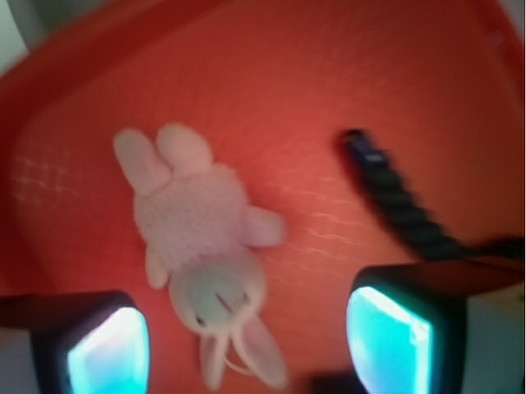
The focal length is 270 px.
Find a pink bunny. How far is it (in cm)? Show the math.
Pixel: (198, 223)
Opposite edges: (146, 273), (283, 238)
Size in pixels = sqrt((283 - 146)^2 + (273 - 238)^2) = 141 px
Actual size ≈ 4.8 cm
Depth = focal length * actual size / size in pixels = 270 * 4.8 / 141 = 9.2 cm
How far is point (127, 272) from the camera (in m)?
0.11
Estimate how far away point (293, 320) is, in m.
0.12
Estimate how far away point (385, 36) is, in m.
0.12
